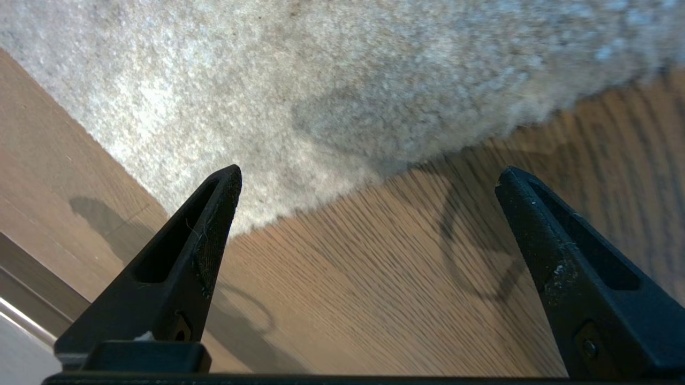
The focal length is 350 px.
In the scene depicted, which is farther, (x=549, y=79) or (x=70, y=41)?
(x=70, y=41)

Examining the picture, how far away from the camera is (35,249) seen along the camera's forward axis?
19.05 inches

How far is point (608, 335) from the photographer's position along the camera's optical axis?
2.70 inches

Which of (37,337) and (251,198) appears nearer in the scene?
(251,198)

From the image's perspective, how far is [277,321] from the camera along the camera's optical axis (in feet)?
1.058

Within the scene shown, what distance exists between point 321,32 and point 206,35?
0.055 m

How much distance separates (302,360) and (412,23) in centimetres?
34.6

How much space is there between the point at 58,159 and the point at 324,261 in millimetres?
256

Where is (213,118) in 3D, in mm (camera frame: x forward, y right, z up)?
(177, -67, 40)

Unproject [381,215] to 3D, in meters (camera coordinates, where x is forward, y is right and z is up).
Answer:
(0.180, 0.019, -0.010)

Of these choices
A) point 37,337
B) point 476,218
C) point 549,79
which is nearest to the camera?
point 549,79

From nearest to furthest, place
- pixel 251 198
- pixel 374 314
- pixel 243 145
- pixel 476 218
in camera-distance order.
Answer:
pixel 476 218
pixel 243 145
pixel 251 198
pixel 374 314

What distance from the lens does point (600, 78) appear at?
0.339 feet

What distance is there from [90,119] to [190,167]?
0.079m

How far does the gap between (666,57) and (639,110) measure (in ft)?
0.055

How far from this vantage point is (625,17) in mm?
91

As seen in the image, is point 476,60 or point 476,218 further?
point 476,218

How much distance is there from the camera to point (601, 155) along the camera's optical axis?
11.9 centimetres

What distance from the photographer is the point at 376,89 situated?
0.131 metres

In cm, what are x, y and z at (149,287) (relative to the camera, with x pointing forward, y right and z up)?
(7.1, -4.1, -1.9)

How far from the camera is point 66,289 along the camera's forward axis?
1.681ft

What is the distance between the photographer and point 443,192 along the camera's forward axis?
15.5 centimetres

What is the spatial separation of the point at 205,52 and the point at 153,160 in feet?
0.354
